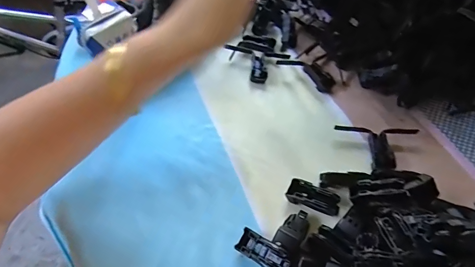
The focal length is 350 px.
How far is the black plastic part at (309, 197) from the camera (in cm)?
31.6
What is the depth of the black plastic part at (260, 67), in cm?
42.9
